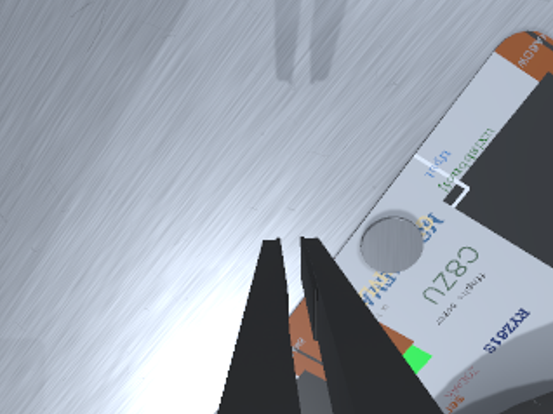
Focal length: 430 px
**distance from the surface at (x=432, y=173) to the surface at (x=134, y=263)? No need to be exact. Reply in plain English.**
The distance of the surface at (x=432, y=173) from the surface at (x=134, y=263) is about 12 centimetres.

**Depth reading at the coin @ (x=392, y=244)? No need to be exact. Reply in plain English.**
From the lens, the coin @ (x=392, y=244) is about 18 centimetres away.

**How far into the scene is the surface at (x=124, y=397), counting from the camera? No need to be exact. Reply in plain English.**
From the viewpoint of this photo, the surface at (x=124, y=397) is 21 centimetres away.

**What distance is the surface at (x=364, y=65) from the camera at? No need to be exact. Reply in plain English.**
The distance between the camera and the surface at (x=364, y=65) comes out to 15 centimetres.

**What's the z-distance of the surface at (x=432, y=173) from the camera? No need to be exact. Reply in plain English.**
In camera coordinates, the surface at (x=432, y=173) has a depth of 17 centimetres.

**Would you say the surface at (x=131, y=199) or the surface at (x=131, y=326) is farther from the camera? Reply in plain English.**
Ranking the surface at (x=131, y=199) and the surface at (x=131, y=326) by depth, the farther comes out as the surface at (x=131, y=326).

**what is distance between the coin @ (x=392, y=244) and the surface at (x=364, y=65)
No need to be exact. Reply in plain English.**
The coin @ (x=392, y=244) and the surface at (x=364, y=65) sit about 7 centimetres from each other.

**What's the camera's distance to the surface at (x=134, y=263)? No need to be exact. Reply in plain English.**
The distance between the lens and the surface at (x=134, y=263) is 18 centimetres.

